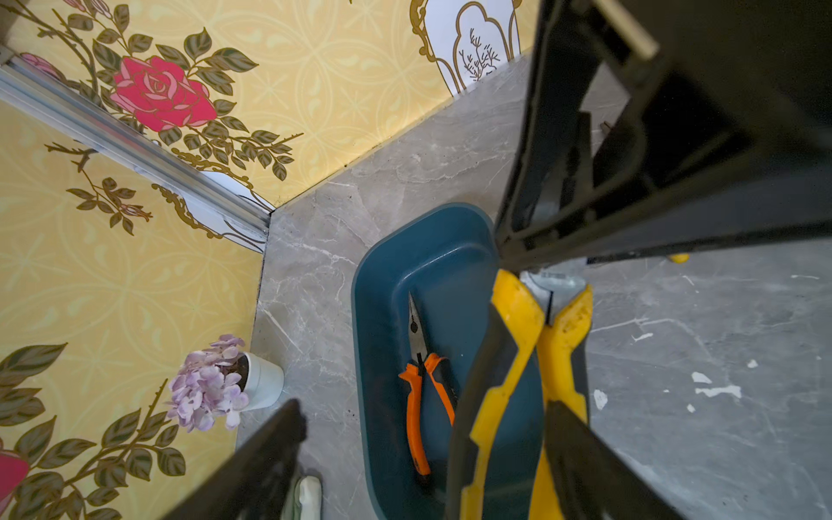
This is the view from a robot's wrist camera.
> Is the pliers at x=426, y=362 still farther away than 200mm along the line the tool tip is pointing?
No
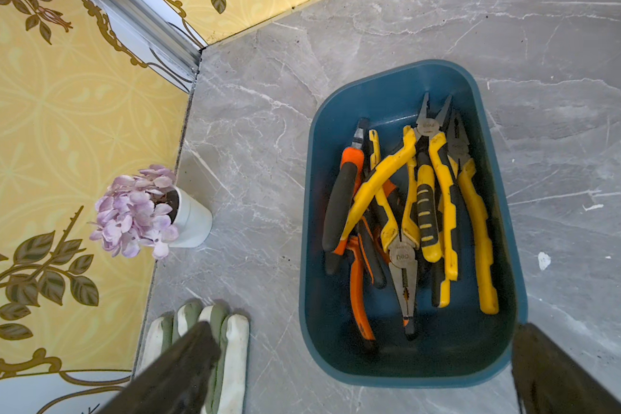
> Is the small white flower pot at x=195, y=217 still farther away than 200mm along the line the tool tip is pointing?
Yes
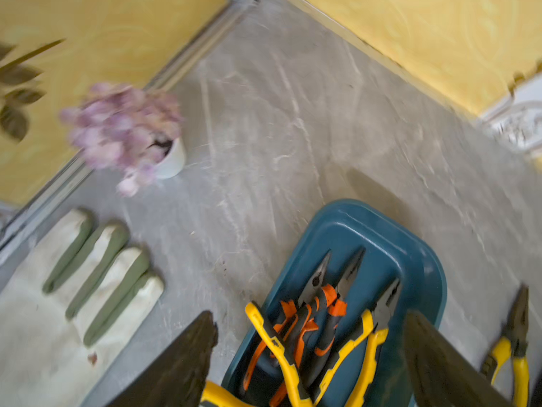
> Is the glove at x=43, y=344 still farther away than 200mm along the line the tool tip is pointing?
No
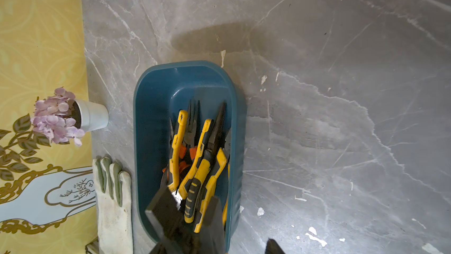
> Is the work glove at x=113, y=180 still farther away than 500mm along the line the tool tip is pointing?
No
